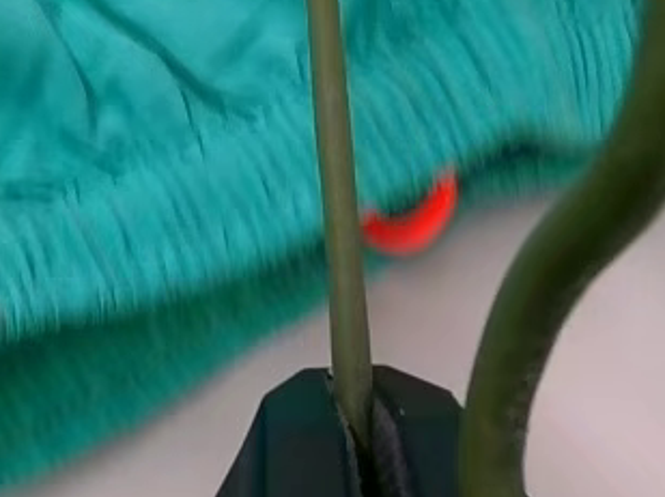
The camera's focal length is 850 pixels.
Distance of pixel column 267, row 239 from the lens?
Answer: 124 mm
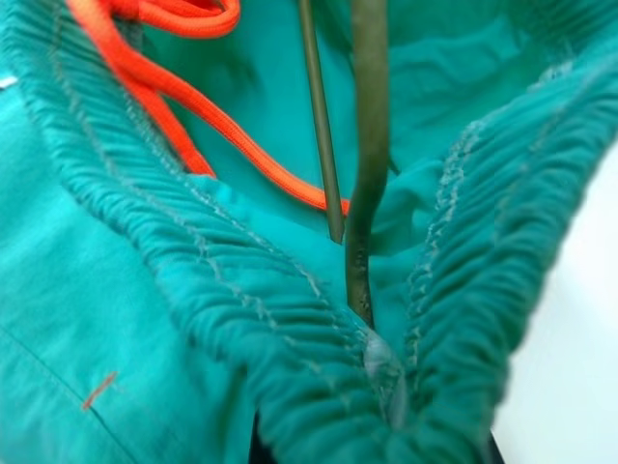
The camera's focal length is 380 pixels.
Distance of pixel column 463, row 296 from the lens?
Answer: 82 mm
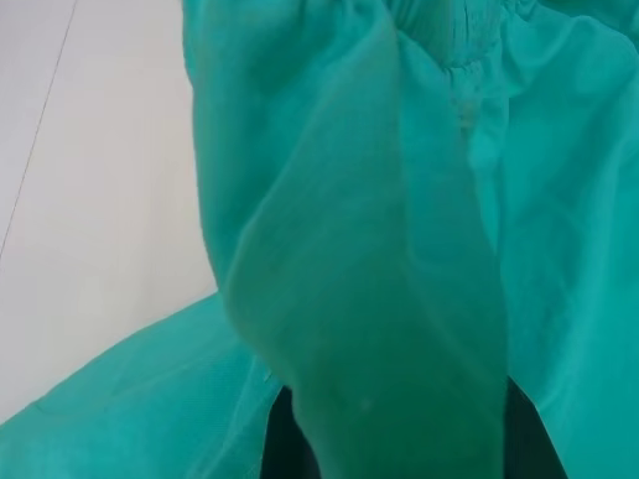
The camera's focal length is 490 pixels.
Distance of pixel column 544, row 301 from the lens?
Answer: 117 mm
